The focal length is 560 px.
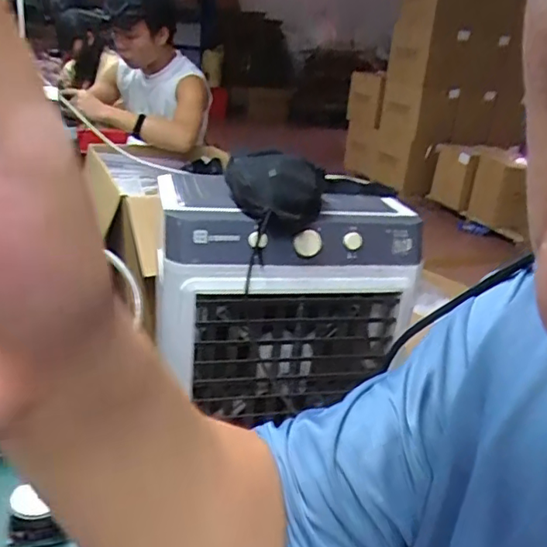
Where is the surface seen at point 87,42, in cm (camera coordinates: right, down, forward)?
(-71.1, -88.6, 216.3)

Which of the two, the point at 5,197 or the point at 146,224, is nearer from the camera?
the point at 5,197

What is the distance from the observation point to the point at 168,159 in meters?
1.59

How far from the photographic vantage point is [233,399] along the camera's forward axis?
928 mm

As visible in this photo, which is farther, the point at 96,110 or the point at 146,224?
the point at 96,110

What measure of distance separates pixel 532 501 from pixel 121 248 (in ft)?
3.69

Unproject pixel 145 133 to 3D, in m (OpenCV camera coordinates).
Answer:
(-0.343, -0.374, 1.508)

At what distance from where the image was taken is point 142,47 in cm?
155.6

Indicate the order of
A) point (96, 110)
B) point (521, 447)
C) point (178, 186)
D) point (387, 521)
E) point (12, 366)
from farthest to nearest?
1. point (96, 110)
2. point (178, 186)
3. point (387, 521)
4. point (521, 447)
5. point (12, 366)

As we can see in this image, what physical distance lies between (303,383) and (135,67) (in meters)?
1.13

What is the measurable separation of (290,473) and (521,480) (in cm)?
12.7

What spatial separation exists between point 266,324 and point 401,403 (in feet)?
1.89

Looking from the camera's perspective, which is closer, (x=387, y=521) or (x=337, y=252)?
(x=387, y=521)

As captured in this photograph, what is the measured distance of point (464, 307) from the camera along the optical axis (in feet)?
1.05

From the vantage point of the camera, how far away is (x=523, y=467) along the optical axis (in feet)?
0.81

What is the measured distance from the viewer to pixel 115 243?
1234 mm

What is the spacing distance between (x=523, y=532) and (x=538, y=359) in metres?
0.07

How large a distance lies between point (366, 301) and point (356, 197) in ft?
0.60

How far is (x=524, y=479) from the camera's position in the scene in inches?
9.61

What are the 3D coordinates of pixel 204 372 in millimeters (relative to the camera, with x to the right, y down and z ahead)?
(-108, 155, 886)

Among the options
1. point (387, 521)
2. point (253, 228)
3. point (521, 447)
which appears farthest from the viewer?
point (253, 228)

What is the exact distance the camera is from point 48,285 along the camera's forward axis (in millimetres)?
147

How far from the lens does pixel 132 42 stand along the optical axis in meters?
1.47
